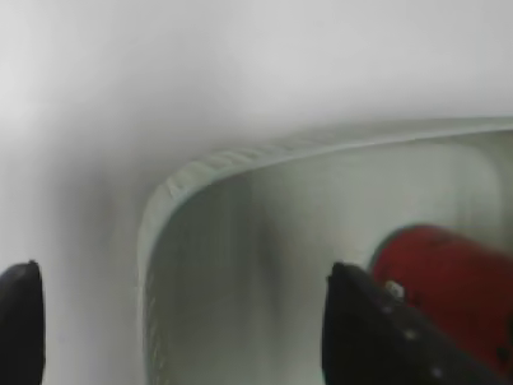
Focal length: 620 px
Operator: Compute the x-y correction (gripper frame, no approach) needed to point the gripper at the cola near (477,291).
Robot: 10.8cm to the right and 5.9cm down
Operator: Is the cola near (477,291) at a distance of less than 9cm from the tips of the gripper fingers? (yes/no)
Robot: no
